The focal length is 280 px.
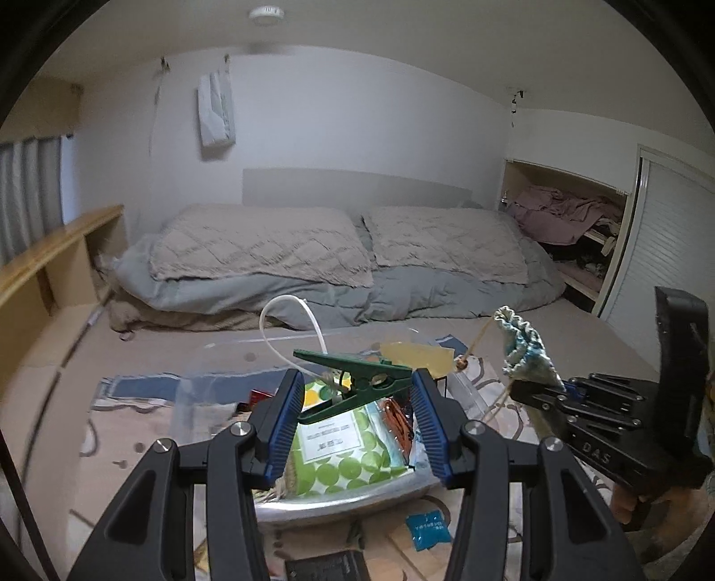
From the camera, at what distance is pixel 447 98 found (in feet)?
3.331

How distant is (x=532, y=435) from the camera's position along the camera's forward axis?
44.8cm

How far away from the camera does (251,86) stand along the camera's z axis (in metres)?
0.762

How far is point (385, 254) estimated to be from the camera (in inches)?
35.20

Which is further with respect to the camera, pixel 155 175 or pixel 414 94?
pixel 414 94

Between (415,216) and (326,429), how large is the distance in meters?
0.906

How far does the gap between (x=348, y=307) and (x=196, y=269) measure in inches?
17.86

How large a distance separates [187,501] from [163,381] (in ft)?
1.955

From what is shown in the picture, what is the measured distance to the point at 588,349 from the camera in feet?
2.450

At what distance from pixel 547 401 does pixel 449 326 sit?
2.382 ft

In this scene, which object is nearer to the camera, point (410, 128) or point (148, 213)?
point (148, 213)

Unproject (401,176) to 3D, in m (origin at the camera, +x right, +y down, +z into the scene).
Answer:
(0.220, -0.612, 1.178)

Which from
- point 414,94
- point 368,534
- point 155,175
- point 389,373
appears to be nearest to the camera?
point 389,373

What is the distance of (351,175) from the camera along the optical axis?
3.603ft

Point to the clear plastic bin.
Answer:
(357,496)

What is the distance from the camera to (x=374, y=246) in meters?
0.918

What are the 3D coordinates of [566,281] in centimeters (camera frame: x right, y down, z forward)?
(107.3, -12.6, 108.6)

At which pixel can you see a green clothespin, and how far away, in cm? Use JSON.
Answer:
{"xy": [357, 380], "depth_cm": 11.7}

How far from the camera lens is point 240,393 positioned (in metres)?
0.399
